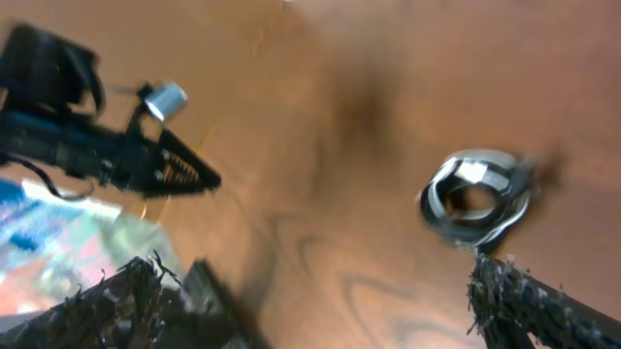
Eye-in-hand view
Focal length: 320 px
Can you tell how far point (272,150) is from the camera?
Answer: 26.3 inches
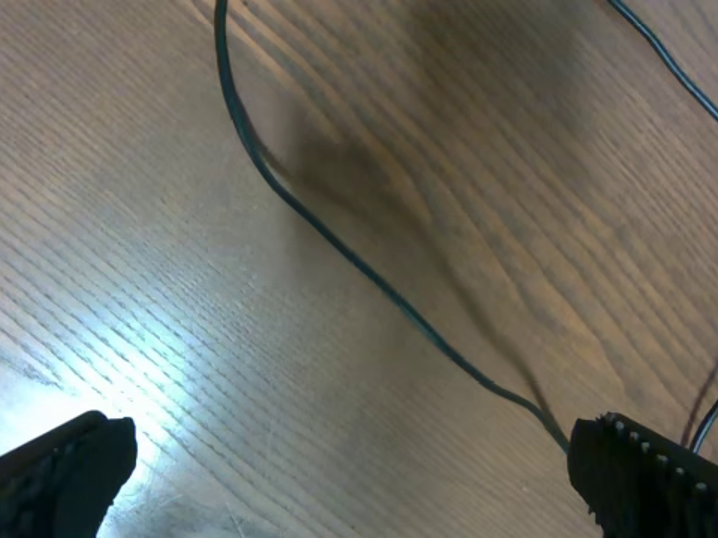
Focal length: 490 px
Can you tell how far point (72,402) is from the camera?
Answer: 9.3 inches
